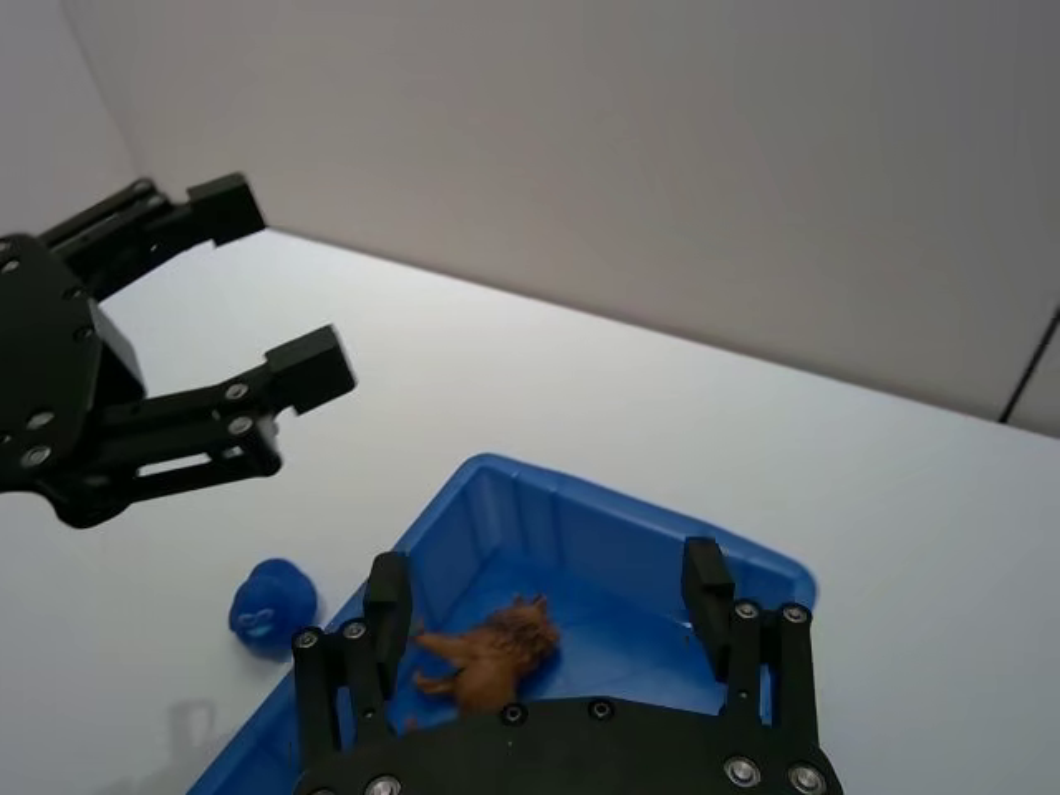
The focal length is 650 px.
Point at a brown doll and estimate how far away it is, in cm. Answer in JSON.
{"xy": [487, 648], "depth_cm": 30.6}
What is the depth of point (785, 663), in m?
0.141
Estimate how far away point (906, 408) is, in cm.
44.7
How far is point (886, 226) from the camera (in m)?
0.408
